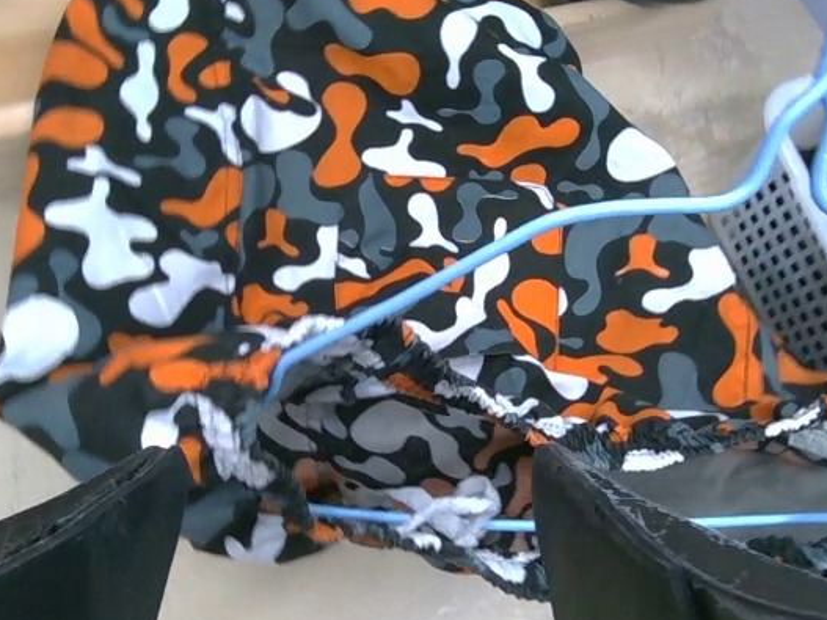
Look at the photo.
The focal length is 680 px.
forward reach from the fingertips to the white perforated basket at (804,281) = 237 millimeters
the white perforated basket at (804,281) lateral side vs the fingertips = Right
